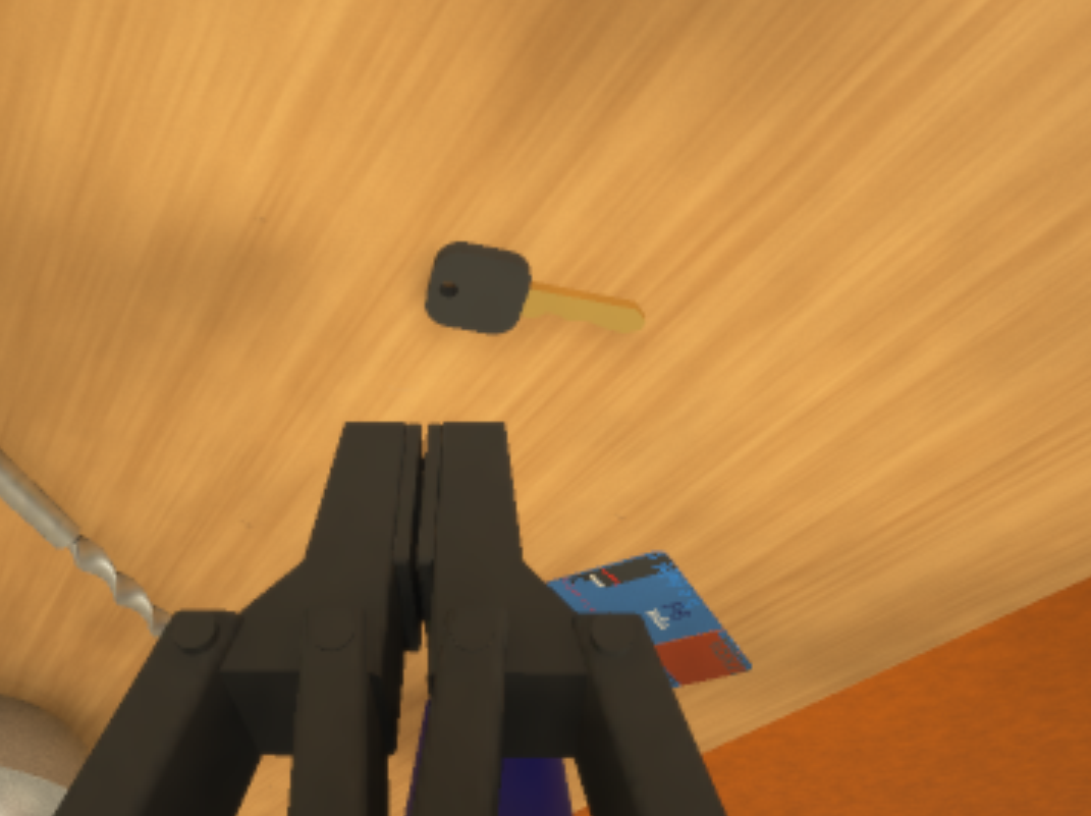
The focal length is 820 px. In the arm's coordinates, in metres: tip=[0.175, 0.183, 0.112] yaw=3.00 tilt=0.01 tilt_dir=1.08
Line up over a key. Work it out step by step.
Key: pixel (511, 294)
Spot straight below the gripper: (446, 257)
Offset right in the image ≈ 0.012 m
Offset up in the image ≈ -0.009 m
Image right, in the arm's axes = (cos(yaw), sin(yaw)) = (cos(3.00), sin(3.00)) = (-0.990, 0.141)
Image up, in the arm's axes = (-sin(yaw), cos(yaw)) = (-0.141, -0.990)
Move = offset right * image right + offset up * image up = 0.012 * (-0.990, 0.141) + (-0.009) * (-0.141, -0.990) = (-0.011, 0.011) m
Goal = tip + move = (0.175, 0.183) + (-0.011, 0.011) = (0.164, 0.194) m
Distance to move = sqrt((-0.011)^2 + 0.011^2) = 0.016 m
Lined up to begin with (within 0.02 m)? 0.016 < 0.02, so yes
